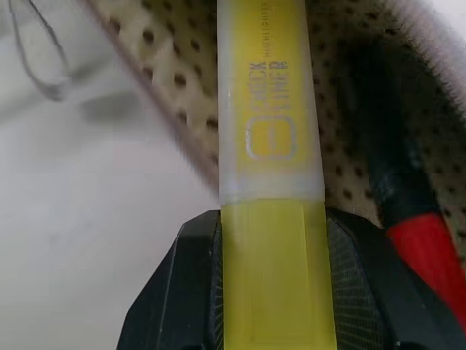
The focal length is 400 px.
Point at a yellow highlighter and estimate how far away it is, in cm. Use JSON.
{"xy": [277, 291], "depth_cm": 8.4}
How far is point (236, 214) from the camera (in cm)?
9.0
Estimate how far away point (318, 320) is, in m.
0.084
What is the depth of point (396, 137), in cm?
10.9
